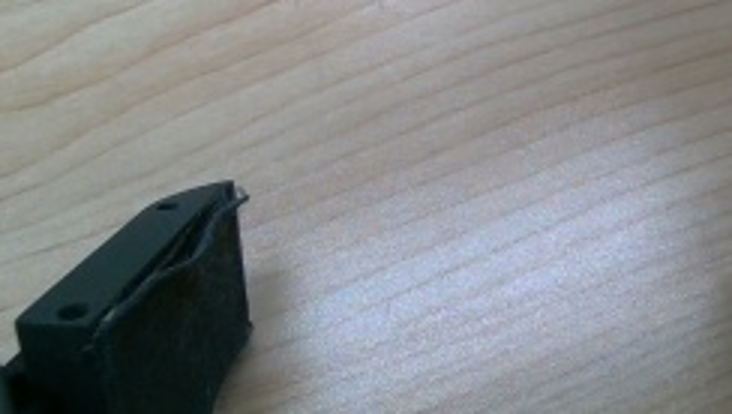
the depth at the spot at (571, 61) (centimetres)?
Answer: About 12.1 cm.
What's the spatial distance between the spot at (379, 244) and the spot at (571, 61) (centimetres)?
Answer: About 5.2 cm.
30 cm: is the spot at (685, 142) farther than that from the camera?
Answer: No.
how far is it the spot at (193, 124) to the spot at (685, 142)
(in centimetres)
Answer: About 8.9 cm.
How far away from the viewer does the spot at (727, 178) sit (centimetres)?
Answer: About 10.7 cm.
